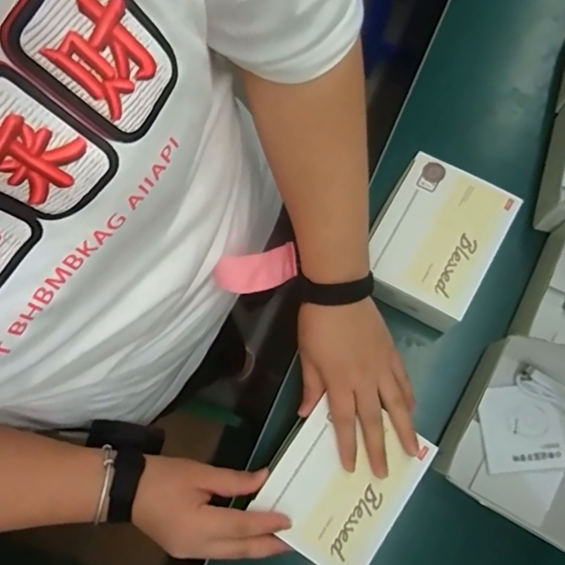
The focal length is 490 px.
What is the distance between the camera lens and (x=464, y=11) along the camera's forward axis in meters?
0.631

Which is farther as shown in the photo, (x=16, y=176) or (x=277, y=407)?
(x=277, y=407)

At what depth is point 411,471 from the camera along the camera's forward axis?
436 millimetres

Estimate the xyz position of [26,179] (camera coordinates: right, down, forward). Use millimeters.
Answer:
(-89, -36, 169)

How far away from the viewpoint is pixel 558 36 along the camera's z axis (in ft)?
1.975

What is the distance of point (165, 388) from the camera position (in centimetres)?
50.8

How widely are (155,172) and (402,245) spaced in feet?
1.102

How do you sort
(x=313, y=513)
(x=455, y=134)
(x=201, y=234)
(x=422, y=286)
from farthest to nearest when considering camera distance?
(x=455, y=134) > (x=422, y=286) > (x=313, y=513) > (x=201, y=234)

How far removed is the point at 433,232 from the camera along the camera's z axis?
486 millimetres

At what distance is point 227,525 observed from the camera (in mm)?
403

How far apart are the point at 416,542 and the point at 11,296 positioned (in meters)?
0.502

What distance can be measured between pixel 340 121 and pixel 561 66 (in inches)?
15.74

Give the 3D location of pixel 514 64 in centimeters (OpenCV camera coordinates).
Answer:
(28.5, -26.8, 60.1)

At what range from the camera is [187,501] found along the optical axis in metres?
0.406

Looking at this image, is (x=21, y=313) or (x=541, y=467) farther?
(x=541, y=467)

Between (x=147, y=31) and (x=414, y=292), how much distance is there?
363mm

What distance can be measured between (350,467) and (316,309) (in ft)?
0.462

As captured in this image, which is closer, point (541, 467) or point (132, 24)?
point (132, 24)

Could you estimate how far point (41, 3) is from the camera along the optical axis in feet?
0.494

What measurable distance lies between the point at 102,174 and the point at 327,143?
214mm

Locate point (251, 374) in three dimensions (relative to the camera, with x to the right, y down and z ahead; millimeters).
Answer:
(-77, 226, 1207)

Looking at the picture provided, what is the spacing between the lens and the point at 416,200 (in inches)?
19.76

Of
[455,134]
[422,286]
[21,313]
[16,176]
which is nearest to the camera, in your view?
[16,176]
